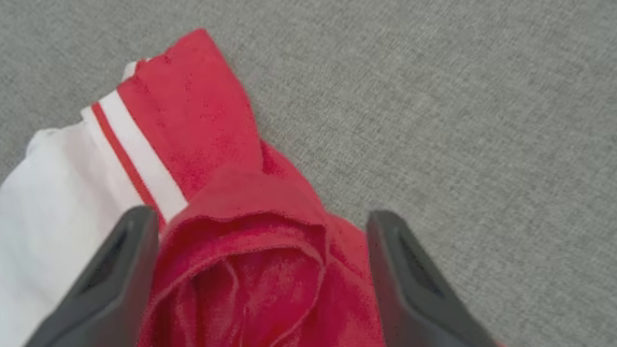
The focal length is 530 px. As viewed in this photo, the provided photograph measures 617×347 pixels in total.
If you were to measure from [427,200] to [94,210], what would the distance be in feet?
0.365

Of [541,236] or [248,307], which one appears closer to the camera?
[248,307]

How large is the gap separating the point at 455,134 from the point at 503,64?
3.3 cm

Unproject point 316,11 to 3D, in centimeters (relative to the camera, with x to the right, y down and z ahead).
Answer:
(0.3, -6.7, 21.9)

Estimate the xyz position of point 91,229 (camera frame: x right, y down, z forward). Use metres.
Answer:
(-0.072, 0.019, 0.168)

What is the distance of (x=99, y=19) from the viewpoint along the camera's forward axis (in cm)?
24.0

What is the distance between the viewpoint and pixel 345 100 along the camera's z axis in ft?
0.656

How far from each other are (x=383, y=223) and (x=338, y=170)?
8.8cm

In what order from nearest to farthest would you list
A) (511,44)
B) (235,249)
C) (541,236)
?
(235,249) < (541,236) < (511,44)

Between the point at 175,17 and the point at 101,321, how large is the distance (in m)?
0.182

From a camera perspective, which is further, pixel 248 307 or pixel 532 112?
pixel 532 112

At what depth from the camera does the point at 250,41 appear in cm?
21.9

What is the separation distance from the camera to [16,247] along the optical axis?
0.170 m

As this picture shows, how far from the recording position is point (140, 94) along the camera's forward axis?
7.49 inches

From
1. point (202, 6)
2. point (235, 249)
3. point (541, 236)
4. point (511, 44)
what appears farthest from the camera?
point (202, 6)

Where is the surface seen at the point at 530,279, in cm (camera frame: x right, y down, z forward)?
(6.5, 3.2, 16.6)

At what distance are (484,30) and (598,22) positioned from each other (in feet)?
0.125

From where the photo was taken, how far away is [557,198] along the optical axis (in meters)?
0.175

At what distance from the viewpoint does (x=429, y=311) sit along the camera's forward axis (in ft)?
0.274

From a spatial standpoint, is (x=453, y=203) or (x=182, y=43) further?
(x=182, y=43)

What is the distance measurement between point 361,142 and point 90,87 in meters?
0.123

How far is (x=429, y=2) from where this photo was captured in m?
0.213

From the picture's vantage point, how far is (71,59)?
234mm
